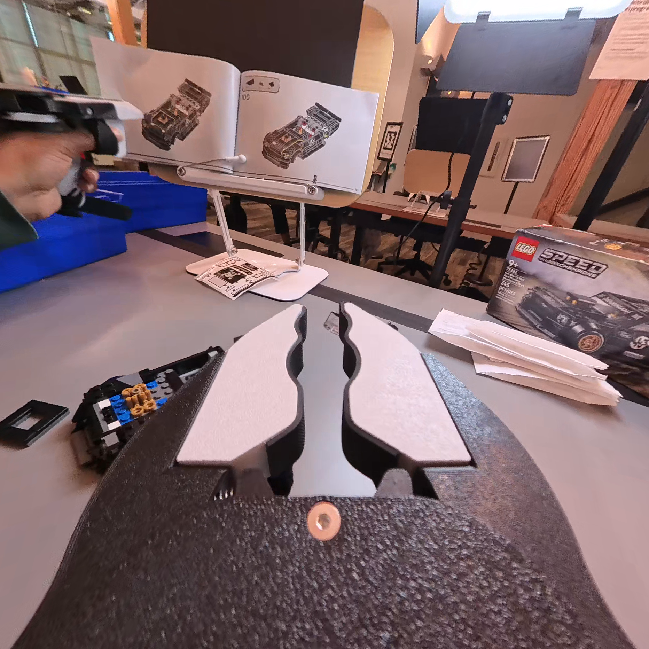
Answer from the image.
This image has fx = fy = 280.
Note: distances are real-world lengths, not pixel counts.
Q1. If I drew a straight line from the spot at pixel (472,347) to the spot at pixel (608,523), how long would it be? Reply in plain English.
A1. The segment joining the spot at pixel (472,347) and the spot at pixel (608,523) has a length of 7.3 inches.

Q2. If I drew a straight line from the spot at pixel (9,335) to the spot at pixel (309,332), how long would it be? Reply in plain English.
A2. The segment joining the spot at pixel (9,335) and the spot at pixel (309,332) has a length of 12.8 inches.

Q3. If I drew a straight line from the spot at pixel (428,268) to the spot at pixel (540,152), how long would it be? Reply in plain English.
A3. The segment joining the spot at pixel (428,268) and the spot at pixel (540,152) has a length of 45.5 inches.

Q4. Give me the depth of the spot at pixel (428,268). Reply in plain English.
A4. The spot at pixel (428,268) lies at roughly 96.2 inches from the camera.

